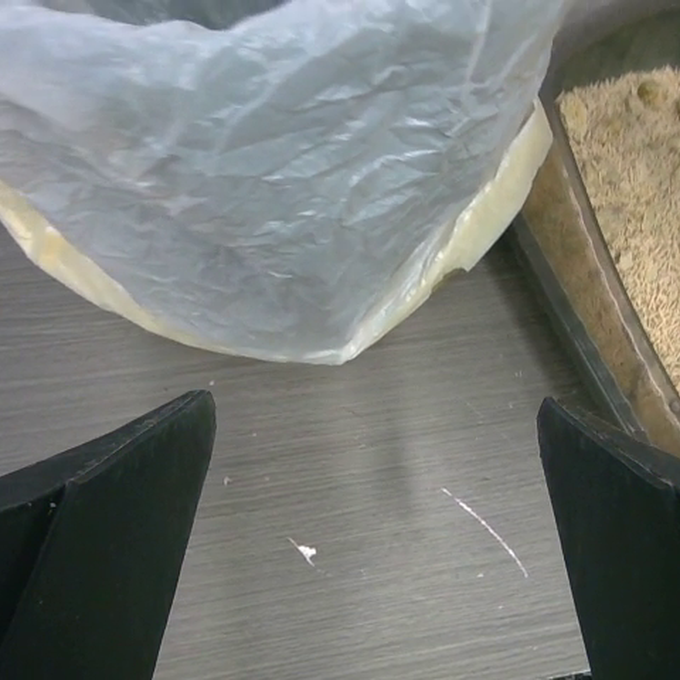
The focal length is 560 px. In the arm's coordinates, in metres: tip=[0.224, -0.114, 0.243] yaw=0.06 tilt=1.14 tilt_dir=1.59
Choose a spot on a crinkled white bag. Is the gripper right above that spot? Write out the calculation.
Crinkled white bag: at (258, 177)
Where the gripper would land: (345, 455)
Gap right in the image: about -0.031 m
Gap up in the image: about 0.053 m
Image right, in the arm's axes = (cos(yaw), sin(yaw)) = (cos(0.06), sin(0.06)) = (0.998, 0.060)
Image up, in the arm's axes = (-sin(yaw), cos(yaw)) = (-0.060, 0.998)
Move = gap right * image right + gap up * image up = -0.031 * (0.998, 0.060) + 0.053 * (-0.060, 0.998) = (-0.034, 0.051) m
Target = tip + move = (0.224, -0.114) + (-0.034, 0.051) = (0.190, -0.063) m
Length of the move = sqrt((-0.034)^2 + 0.051^2) = 0.061 m
Lined up (within 0.02 m)? 0.061 >= 0.02, so no
